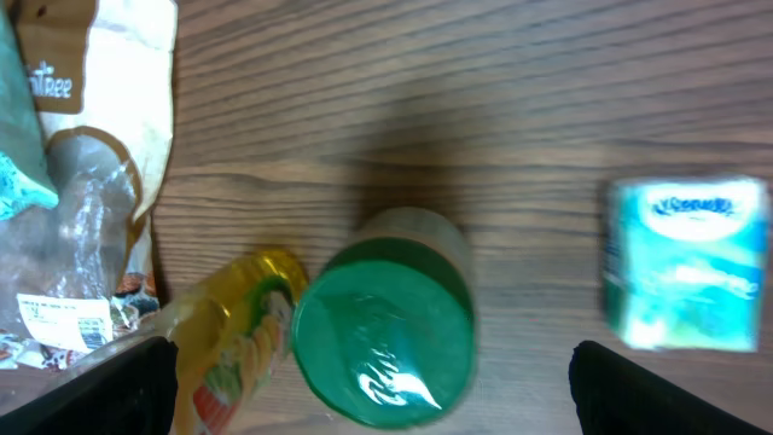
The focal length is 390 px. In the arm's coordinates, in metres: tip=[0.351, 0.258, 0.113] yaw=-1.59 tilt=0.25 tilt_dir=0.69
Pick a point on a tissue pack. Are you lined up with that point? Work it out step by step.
Tissue pack: at (689, 222)
Where the gripper would land: (398, 304)
Offset right in the image ≈ 0.111 m
Offset up in the image ≈ 0.016 m
Image right, in the arm's axes = (cos(yaw), sin(yaw)) = (cos(-1.59), sin(-1.59)) = (-0.019, -1.000)
Image up, in the arm's axes = (-sin(yaw), cos(yaw)) = (1.000, -0.019)
Move = offset right × image right + offset up × image up = 0.111 × (-0.019, -1.000) + 0.016 × (1.000, -0.019) = (0.014, -0.111) m
Goal = tip + move = (0.351, 0.258) + (0.014, -0.111) = (0.365, 0.147) m
Distance to move = √(0.014² + (-0.111)²) = 0.112 m
Lined up (within 0.02 m)? 0.112 ≥ 0.02, so no
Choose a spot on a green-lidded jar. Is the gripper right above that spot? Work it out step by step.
Green-lidded jar: at (384, 315)
Where the gripper would land: (398, 304)
Offset right in the image ≈ -0.005 m
Offset up in the image ≈ -0.004 m
Image right, in the arm's axes = (cos(yaw), sin(yaw)) = (cos(-1.59), sin(-1.59)) = (-0.019, -1.000)
Image up, in the arm's axes = (-sin(yaw), cos(yaw)) = (1.000, -0.019)
Move = offset right × image right + offset up × image up = -0.005 × (-0.019, -1.000) + (-0.004) × (1.000, -0.019) = (-0.004, 0.005) m
Goal = tip + move = (0.351, 0.258) + (-0.004, 0.005) = (0.347, 0.263) m
Distance to move = √((-0.004)² + 0.005²) = 0.006 m
Lined up (within 0.02 m)? 0.006 < 0.02, so yes
